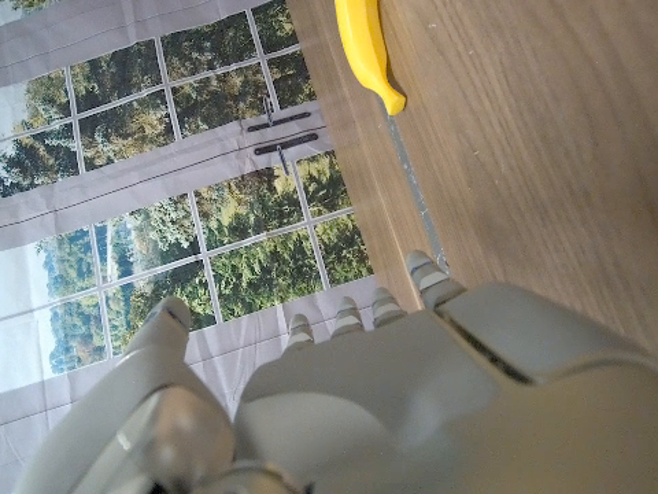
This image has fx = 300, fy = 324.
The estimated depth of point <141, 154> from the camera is 54.8 cm.
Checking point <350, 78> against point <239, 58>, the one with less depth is point <350, 78>.
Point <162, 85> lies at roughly 57.9 cm from the camera.
